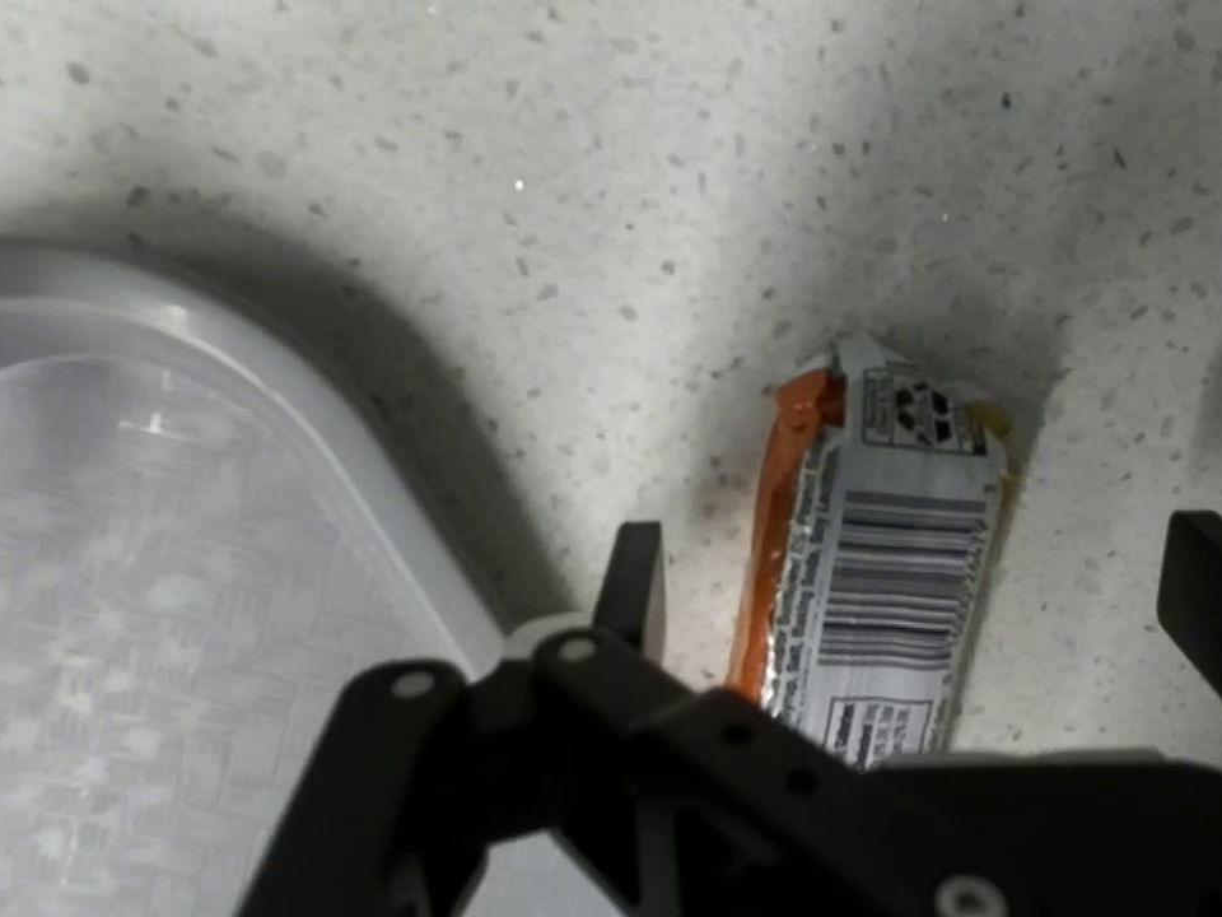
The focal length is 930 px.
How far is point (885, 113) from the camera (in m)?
0.158
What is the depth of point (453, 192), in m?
0.154
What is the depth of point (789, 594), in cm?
15.8
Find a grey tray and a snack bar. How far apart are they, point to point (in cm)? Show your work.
Grey tray: pixel (169, 575), depth ≈ 16.8 cm
Snack bar: pixel (882, 575), depth ≈ 15.6 cm
Gap in the image plane ≈ 12.7 cm
Depth gap = 16.8 − 15.6 = 1.2 cm
Distance = √(gap in the image plane² + depth gap²) = √(12.7² + 1.2²) = 12.8 cm
